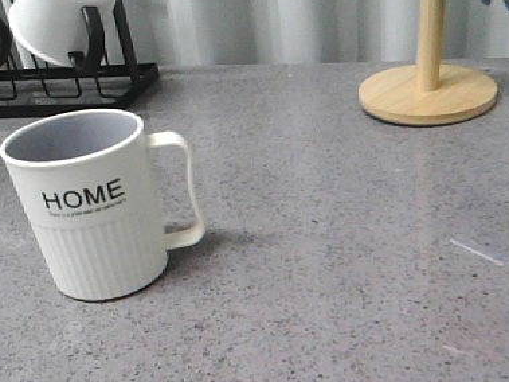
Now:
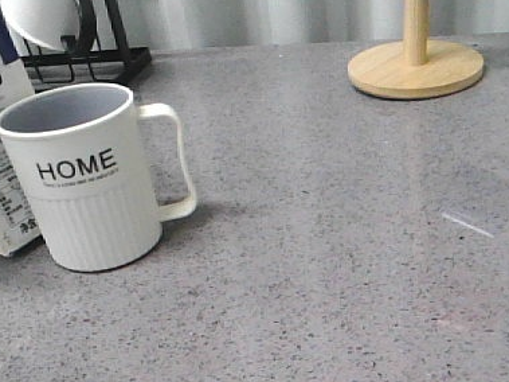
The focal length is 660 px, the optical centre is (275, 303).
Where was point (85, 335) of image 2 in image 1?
[87, 369]
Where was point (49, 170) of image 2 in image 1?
[55, 199]
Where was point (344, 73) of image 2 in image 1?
[355, 96]
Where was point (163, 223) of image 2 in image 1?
[169, 252]
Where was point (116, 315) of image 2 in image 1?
[119, 348]
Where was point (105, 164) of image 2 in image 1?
[112, 194]
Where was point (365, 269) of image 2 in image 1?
[376, 306]
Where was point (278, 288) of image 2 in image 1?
[287, 324]
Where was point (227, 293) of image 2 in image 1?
[234, 328]
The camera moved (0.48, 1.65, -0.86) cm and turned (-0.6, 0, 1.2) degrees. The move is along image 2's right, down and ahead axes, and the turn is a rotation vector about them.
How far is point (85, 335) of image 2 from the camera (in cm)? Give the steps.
Match in image 1: (87, 369)
Lens distortion: small
Corrected for the turn = (87, 369) rotated by (0.6, 0, -1.2) degrees = (89, 366)
Parallax in y = 366 - 335 = 31 px
Pixels from centre = 366 - 303 = 63 px
Depth = (focal length * move down - pixels from centre * move ahead) / parallax = (660 * 1.65 - 63 * (-0.86)) / 31 = (1089 - (-54.18)) / 31 = 1143.18 / 31 = 36.9 cm
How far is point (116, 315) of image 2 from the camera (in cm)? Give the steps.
Match in image 1: (119, 348)
Lens distortion: small
Corrected for the turn = (119, 348) rotated by (0.6, 0, -1.2) degrees = (120, 344)
Parallax in y = 344 - 315 = 29 px
Pixels from centre = 344 - 303 = 41 px
Depth = (focal length * move down - pixels from centre * move ahead) / parallax = (660 * 1.65 - 41 * (-0.86)) / 29 = (1089 - (-35.26)) / 29 = 1124.26 / 29 = 38.8 cm
